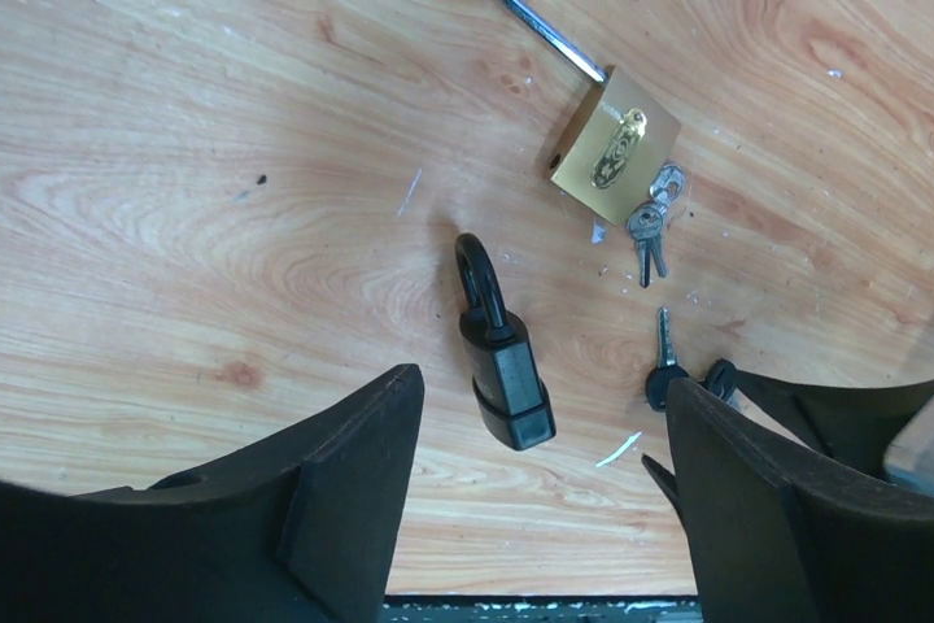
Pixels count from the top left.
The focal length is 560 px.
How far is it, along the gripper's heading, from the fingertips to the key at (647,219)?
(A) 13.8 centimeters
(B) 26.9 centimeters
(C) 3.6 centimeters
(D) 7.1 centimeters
(A)
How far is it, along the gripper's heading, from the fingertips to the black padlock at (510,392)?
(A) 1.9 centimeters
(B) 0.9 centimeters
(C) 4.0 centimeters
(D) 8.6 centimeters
(C)
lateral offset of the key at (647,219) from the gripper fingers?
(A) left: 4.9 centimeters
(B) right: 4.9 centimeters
(B)
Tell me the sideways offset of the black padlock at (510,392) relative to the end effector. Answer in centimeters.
Left: 1.4 centimeters.
